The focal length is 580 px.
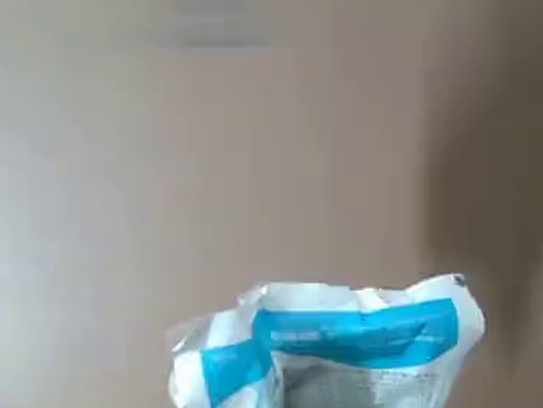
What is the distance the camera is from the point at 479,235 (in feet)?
0.740

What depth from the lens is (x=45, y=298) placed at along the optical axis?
9.87 inches

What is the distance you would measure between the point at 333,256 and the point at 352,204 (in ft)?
0.078

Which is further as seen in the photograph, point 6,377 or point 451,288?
point 6,377

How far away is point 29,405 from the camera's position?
0.893 ft

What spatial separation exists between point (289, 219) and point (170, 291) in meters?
0.060

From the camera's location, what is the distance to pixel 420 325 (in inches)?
5.43

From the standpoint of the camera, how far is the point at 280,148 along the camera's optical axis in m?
0.220

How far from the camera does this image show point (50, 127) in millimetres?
224

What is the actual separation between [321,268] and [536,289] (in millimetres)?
89

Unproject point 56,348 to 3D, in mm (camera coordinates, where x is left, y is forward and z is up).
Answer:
(96, 260, -65)

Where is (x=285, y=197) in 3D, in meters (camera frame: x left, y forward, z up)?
(-0.005, 0.227, 0.002)

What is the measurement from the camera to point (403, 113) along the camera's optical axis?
0.212 metres

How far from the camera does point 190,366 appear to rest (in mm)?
127

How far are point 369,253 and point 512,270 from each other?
0.191ft

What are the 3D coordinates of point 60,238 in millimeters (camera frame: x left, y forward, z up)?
(86, 240, -15)

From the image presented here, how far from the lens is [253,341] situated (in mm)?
130

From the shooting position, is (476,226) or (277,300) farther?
(476,226)

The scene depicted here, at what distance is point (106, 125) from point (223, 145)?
0.044 meters

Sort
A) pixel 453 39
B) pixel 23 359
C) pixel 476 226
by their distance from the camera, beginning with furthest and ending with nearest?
pixel 23 359 → pixel 476 226 → pixel 453 39

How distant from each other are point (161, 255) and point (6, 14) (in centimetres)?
10.3

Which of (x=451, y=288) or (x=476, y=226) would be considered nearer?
(x=451, y=288)

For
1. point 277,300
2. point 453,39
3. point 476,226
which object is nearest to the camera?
point 277,300
